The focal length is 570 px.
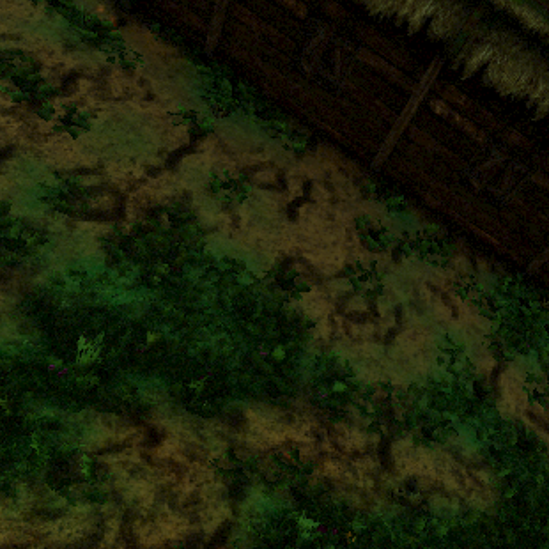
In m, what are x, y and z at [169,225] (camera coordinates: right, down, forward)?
(-1.51, -0.71, 9.26)

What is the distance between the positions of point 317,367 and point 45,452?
4101 mm

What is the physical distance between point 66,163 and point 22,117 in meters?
1.02

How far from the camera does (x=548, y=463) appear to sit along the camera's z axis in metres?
8.21

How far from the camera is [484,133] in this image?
34.0 feet

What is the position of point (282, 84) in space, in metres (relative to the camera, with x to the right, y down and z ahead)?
(0.27, -3.79, 11.87)

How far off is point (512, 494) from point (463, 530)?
49.8 inches

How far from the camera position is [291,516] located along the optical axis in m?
5.61

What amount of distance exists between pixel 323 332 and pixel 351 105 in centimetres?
497

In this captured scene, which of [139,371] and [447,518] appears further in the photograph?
[139,371]

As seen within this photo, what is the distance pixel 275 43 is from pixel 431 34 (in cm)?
323

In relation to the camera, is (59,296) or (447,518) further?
(59,296)

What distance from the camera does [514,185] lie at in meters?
10.8

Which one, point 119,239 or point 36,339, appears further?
point 119,239

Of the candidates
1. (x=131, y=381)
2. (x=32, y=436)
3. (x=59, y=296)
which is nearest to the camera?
(x=32, y=436)

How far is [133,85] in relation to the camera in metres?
11.0

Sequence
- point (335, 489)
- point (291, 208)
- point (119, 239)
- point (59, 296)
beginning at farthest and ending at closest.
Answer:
1. point (291, 208)
2. point (119, 239)
3. point (59, 296)
4. point (335, 489)

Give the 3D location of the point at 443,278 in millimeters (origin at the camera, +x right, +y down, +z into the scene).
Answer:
(3308, 89, 10609)

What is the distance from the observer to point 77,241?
8573mm

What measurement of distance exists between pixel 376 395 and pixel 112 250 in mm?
4331

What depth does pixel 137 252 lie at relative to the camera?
877 cm

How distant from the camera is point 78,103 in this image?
1025cm

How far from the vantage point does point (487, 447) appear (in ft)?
27.0
